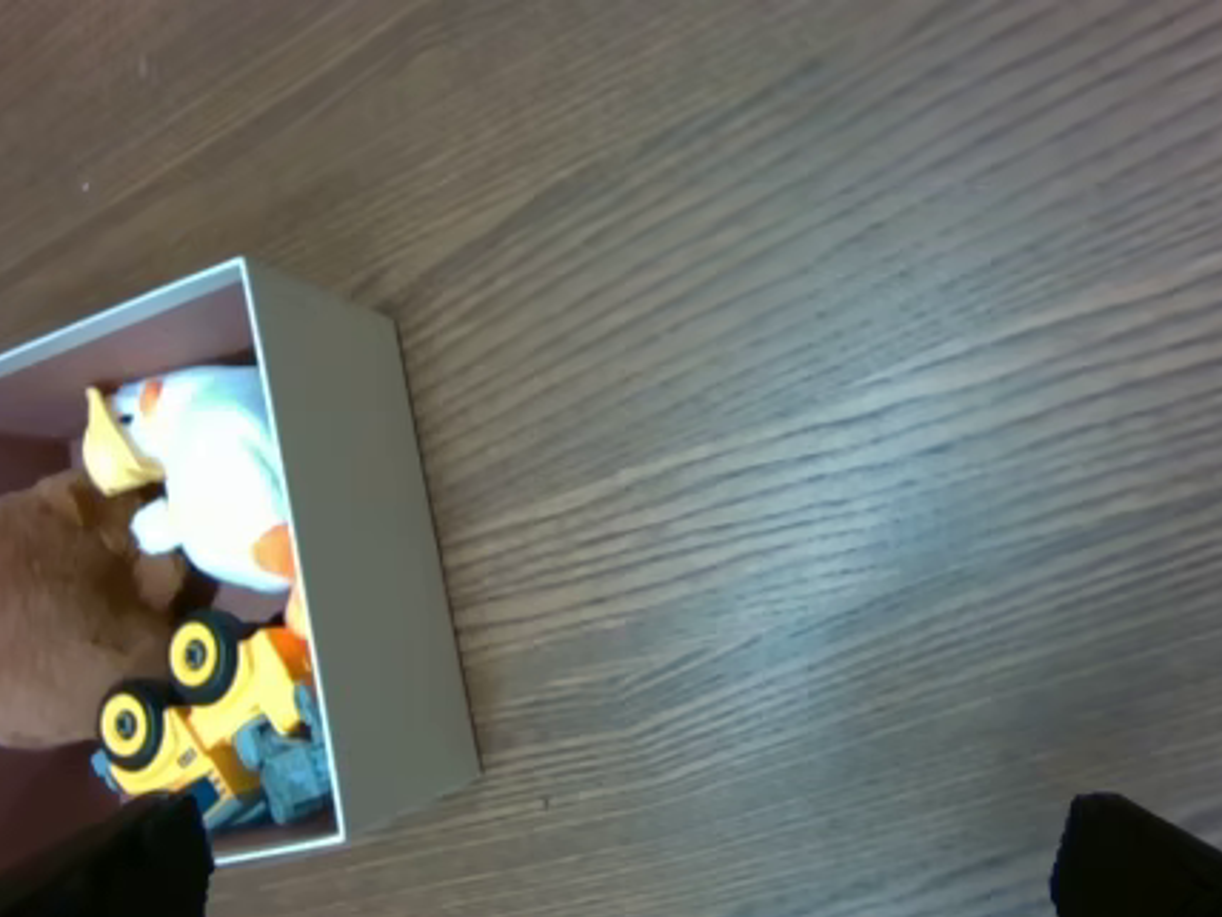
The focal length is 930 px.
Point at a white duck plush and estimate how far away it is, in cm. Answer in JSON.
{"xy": [178, 429], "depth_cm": 34.8}
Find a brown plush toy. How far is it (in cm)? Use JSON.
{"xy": [49, 601], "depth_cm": 34.9}
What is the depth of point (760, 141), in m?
0.34
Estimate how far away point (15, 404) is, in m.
0.38
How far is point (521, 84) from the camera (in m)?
0.38
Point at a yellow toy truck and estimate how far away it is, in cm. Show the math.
Position in the image: (209, 732)
Edge pixels: (194, 616), (218, 826)
Span in pixels = sqrt((218 - 194)^2 + (826 - 616)^2) = 211 px
Real span: about 7.9 cm
Depth = focal length * real span / span in pixels = 930 * 7.9 / 211 = 34.8 cm
